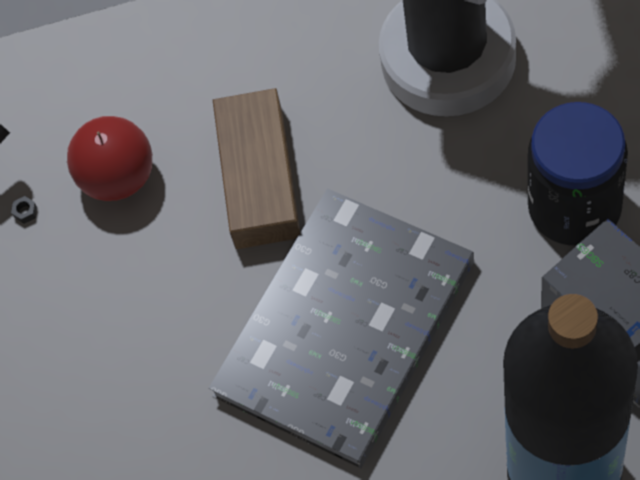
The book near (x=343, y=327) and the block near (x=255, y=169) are 16 cm apart.
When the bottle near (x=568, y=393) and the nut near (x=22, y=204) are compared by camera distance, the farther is the nut.
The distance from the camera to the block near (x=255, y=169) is 144 cm.
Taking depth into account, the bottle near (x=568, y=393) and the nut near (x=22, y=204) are 59 cm apart.
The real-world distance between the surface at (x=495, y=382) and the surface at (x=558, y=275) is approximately 11 cm.
